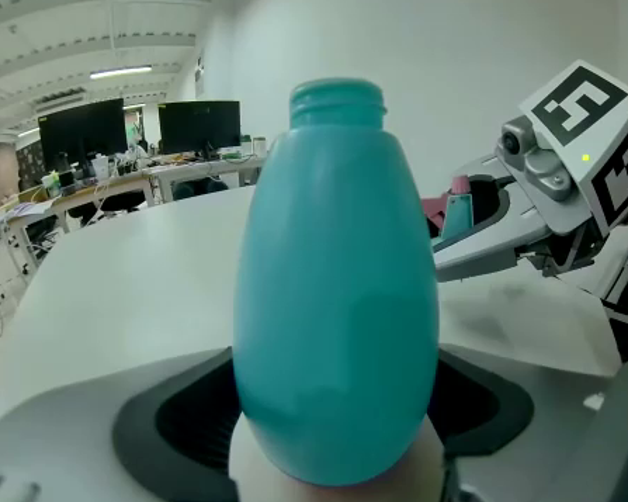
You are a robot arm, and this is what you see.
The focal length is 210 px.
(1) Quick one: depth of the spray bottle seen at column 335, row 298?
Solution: 2.5in
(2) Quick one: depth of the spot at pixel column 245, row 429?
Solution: 4.0in
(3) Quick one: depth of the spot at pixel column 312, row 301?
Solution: 2.5in
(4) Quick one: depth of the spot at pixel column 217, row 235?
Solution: 13.1in
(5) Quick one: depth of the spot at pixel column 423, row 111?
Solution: 32.0in
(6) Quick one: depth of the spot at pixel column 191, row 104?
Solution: 48.6in
